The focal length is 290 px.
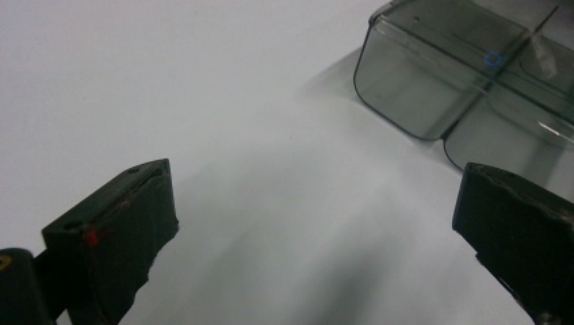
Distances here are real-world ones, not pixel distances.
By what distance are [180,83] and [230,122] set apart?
43 mm

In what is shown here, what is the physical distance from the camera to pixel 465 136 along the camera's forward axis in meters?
0.16

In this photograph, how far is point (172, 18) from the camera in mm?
209

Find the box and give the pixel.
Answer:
(467,81)

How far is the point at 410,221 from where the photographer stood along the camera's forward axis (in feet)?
0.45

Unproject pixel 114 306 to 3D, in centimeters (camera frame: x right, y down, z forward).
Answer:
(-3.7, 3.1, 6.3)

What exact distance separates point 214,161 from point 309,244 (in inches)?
2.38

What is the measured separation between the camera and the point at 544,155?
6.38 inches

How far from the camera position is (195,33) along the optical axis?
0.662ft

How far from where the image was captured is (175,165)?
0.14 m

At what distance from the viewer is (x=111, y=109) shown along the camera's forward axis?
157mm

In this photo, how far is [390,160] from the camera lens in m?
0.16

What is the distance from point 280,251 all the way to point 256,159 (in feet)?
0.16

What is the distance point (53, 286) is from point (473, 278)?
145mm

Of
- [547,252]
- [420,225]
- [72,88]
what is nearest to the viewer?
[547,252]

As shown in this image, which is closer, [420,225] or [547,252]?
[547,252]

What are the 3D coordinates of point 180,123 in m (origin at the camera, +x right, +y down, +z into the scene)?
(-0.057, -0.021, 0.156)

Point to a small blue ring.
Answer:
(493, 58)
